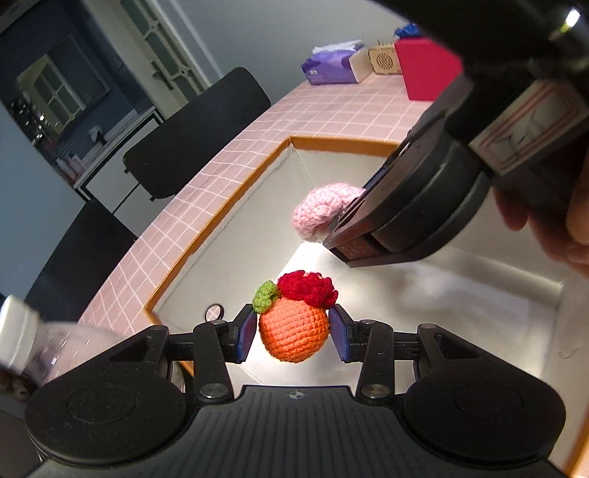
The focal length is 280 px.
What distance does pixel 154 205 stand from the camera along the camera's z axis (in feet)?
5.633

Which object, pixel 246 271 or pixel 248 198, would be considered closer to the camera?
pixel 248 198

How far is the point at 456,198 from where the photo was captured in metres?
0.065

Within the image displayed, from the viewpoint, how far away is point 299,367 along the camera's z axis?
0.232m

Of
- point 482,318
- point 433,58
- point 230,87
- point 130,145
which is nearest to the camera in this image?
point 482,318

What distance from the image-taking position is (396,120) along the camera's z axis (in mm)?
402

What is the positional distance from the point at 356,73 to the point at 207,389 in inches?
25.72

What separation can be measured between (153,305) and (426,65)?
50.3 cm

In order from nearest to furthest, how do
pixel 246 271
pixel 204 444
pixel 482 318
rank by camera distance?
1. pixel 204 444
2. pixel 482 318
3. pixel 246 271

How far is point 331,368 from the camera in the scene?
22.0 cm

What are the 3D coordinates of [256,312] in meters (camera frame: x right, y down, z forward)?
(-0.021, 0.035, 0.140)

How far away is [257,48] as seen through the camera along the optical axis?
2.376 ft

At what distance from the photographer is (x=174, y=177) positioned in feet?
1.982

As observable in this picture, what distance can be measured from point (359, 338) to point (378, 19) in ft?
2.156

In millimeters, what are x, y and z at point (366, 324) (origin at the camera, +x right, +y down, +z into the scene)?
(28, 32, 106)

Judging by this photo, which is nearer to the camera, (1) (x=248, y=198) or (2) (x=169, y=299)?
(2) (x=169, y=299)

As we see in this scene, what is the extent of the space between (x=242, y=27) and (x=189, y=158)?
495 millimetres

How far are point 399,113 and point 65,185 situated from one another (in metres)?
1.746

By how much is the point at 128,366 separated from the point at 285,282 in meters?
0.094

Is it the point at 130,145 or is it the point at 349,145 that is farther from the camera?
the point at 130,145

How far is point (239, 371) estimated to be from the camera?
24.8 cm

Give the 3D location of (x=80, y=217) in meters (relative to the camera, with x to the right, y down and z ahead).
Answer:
(-0.475, -0.059, 0.465)

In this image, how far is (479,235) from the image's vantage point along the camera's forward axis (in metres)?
0.203
